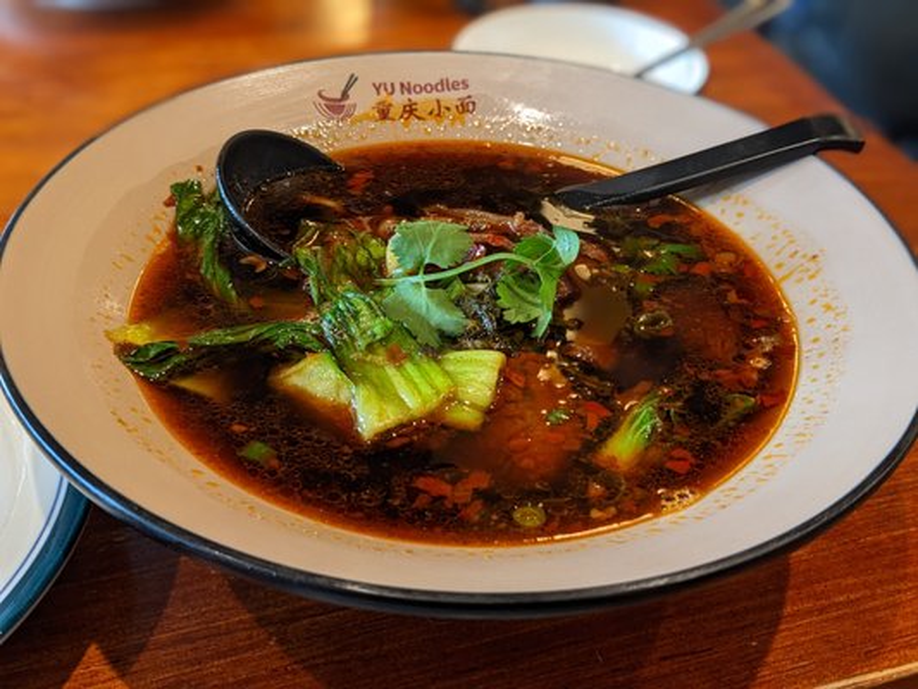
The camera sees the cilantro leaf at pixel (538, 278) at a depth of 36.5 centimetres.
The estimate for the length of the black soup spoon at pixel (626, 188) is 19.2 centimetres.
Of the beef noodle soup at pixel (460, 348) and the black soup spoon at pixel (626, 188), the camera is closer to the beef noodle soup.
